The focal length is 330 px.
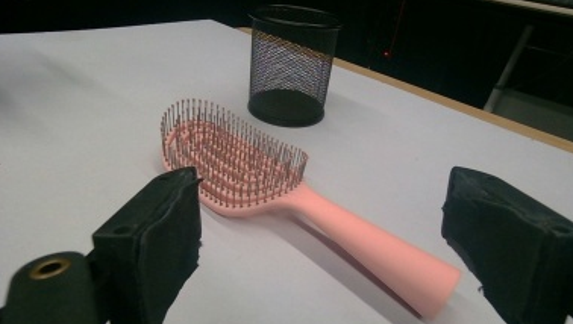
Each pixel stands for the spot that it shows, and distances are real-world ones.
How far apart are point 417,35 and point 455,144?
5.183ft

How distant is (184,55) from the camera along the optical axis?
1.563 ft

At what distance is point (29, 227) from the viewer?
7.59 inches

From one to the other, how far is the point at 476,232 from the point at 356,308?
0.358 ft

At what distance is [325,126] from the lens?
34.0cm

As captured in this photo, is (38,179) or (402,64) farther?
(402,64)

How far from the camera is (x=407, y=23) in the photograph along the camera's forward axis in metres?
1.725

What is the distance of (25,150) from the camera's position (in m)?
0.252

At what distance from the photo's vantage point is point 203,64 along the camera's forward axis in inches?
17.92

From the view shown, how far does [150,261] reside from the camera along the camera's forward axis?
6.3cm

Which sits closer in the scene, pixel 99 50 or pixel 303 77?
pixel 303 77

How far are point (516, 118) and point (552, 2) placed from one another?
52.7cm

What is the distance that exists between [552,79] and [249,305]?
1.760 m

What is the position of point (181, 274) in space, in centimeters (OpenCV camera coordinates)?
(-2.5, 2.6, 7.7)

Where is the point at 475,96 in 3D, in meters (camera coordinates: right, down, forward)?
(0.913, -0.319, 1.563)

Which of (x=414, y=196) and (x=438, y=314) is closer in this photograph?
(x=438, y=314)

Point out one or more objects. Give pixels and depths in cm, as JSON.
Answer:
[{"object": "hairbrush", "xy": [278, 194], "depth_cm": 21.1}]

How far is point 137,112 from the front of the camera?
12.56 inches
